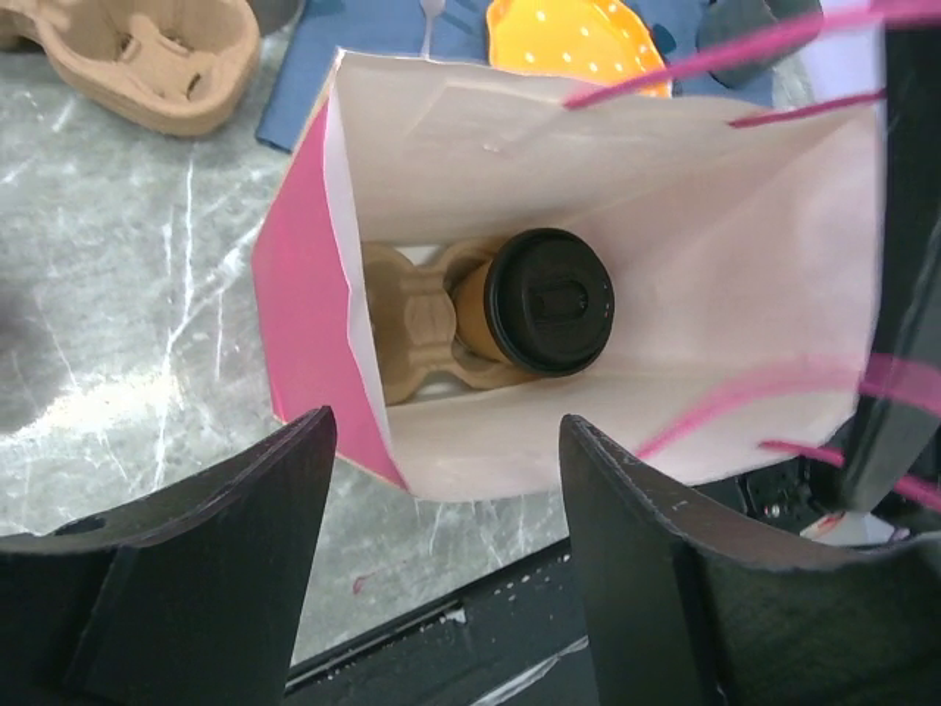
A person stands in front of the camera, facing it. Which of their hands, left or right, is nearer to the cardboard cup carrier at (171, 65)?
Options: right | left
right
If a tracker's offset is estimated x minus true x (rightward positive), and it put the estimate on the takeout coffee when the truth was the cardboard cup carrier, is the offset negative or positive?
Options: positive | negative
positive
